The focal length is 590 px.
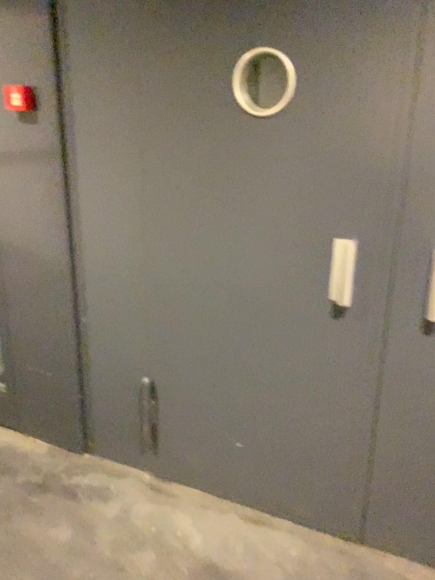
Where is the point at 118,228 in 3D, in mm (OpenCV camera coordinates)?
(-371, -231, 2191)

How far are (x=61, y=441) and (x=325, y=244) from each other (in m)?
1.54

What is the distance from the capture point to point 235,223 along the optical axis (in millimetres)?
1967

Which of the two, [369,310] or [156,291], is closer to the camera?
[369,310]

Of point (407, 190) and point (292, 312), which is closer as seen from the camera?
point (407, 190)

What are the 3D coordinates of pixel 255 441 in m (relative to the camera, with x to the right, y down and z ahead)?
(0.14, 0.56, 2.18)

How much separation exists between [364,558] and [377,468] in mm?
325

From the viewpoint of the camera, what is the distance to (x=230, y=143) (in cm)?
190

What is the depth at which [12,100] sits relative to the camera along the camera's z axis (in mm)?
2200

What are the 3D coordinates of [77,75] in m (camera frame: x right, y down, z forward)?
(-0.50, -0.76, 2.08)

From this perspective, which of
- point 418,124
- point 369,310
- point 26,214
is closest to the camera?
point 418,124

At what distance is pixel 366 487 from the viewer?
79.9 inches

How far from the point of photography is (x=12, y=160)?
7.54 feet

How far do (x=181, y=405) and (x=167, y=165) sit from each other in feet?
3.04

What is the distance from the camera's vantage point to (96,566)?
1.96 m

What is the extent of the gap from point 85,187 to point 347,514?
1.53 metres

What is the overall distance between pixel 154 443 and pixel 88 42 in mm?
1551

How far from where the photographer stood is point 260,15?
5.70ft

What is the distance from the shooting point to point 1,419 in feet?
9.15

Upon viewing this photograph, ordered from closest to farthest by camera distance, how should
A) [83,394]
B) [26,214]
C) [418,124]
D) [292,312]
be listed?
1. [418,124]
2. [292,312]
3. [26,214]
4. [83,394]

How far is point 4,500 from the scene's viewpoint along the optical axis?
2.28 meters

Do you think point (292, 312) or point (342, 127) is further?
point (292, 312)

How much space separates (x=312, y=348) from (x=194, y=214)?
61cm
